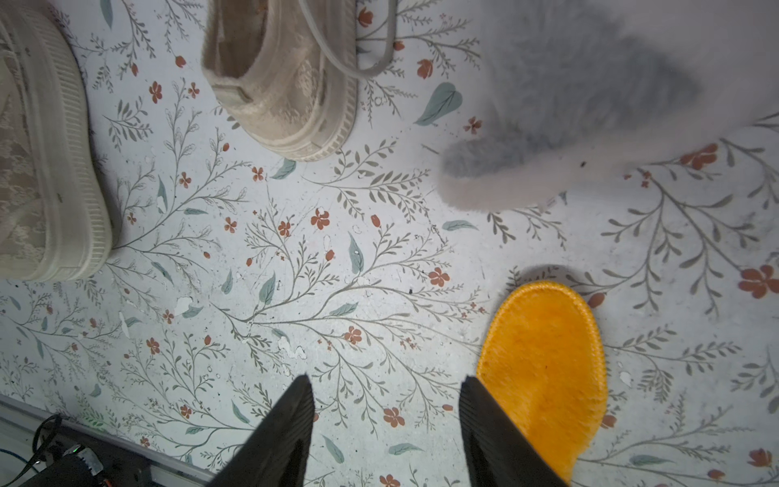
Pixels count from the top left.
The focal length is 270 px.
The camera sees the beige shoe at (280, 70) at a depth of 14 centimetres.
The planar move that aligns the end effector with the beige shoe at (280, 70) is 6 centimetres to the left and 10 centimetres up.
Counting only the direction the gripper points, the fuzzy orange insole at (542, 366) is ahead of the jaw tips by 7 centimetres.
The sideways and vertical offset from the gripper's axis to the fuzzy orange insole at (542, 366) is 10 centimetres to the right and 7 centimetres down.
